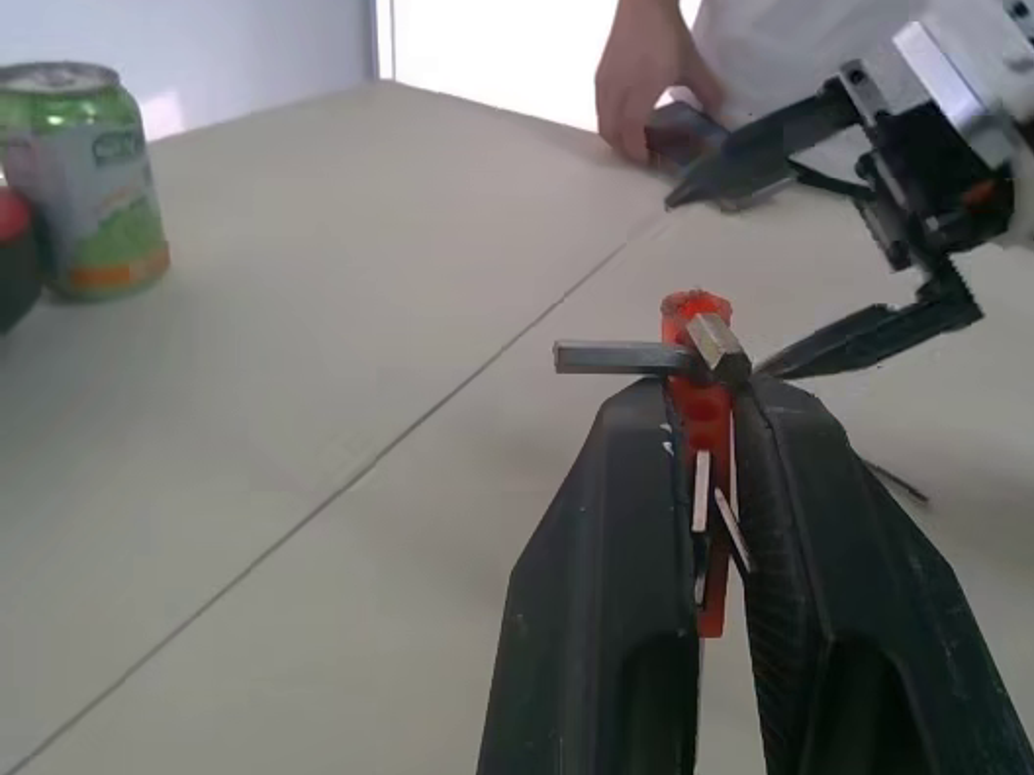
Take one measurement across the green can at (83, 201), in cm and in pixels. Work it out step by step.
Real span ≈ 12.5 cm
Endpoints: (54, 63), (104, 298)
Span in the image = sqrt((104 - 54)^2 + (298 - 63)^2) = 240 px
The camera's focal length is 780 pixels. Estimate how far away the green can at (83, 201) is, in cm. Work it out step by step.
Distance = focal length * real span / span in the image = 780 * 12.5 / 240 = 40.6 cm
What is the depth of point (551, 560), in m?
0.066
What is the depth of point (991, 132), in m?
0.219
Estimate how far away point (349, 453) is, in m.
0.340
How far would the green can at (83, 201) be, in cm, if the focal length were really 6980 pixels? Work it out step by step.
Distance = focal length * real span / span in the image = 6980 * 12.5 / 240 = 363.5 cm
